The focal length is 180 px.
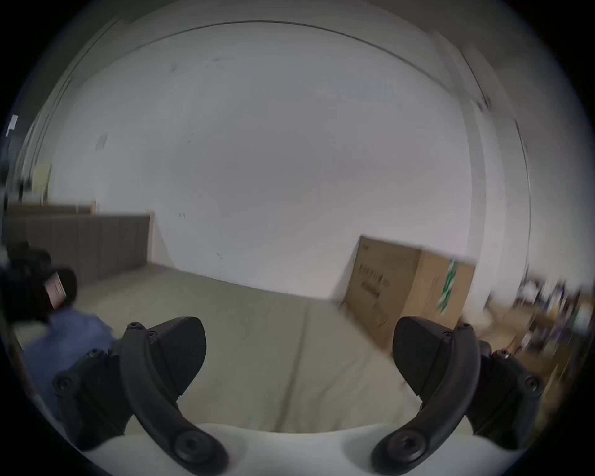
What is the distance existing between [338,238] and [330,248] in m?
0.089

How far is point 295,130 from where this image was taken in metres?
1.071

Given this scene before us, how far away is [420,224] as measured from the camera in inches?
48.22

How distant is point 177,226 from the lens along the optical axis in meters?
1.046

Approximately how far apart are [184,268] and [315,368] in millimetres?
1065

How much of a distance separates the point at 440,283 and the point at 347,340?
514 mm

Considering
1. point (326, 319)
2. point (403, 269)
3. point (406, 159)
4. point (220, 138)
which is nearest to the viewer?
point (403, 269)

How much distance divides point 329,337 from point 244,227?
81.6 centimetres

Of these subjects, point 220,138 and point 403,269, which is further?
point 220,138

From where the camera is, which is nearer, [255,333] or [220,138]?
[255,333]

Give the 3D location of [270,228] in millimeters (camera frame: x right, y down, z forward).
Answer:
(-174, -62, 1124)

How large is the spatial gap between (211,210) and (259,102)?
0.866 meters

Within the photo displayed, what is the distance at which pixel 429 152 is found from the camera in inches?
45.88

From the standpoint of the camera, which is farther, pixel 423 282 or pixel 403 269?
pixel 403 269

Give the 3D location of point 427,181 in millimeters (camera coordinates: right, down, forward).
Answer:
(1108, -487, 1188)

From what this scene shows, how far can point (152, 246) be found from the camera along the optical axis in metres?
1.024

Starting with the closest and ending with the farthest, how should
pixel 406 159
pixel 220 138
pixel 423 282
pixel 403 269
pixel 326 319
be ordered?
pixel 423 282, pixel 403 269, pixel 326 319, pixel 220 138, pixel 406 159

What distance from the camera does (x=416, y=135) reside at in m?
1.139

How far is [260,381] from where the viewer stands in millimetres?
402

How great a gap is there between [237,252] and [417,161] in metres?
1.578

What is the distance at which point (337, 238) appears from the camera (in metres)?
1.177

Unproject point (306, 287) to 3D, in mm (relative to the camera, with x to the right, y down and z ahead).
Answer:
(66, 337, 1181)

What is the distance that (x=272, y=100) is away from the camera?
1028mm
